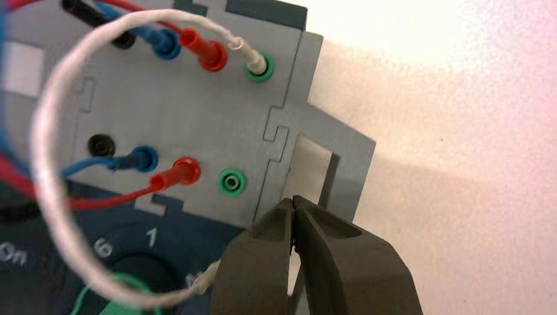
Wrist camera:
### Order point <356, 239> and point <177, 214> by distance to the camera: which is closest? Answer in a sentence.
Point <356, 239> is nearer.

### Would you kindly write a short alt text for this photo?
Dark gripper above a grey panel with coloured cables

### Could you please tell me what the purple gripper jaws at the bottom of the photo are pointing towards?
The gripper jaws are actually dark grey or black rather than purple, and they point towards the grey panel.

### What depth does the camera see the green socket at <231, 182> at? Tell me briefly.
About 137 millimetres from the camera.

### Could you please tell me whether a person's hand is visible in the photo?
No, there isn't one.

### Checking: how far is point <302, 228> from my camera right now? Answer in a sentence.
It's about 115 millimetres away.

